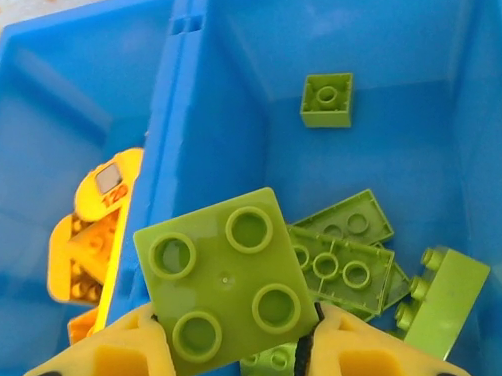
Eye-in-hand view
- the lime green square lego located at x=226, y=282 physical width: 3.1 centimeters
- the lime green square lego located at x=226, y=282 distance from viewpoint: 8.1 centimeters
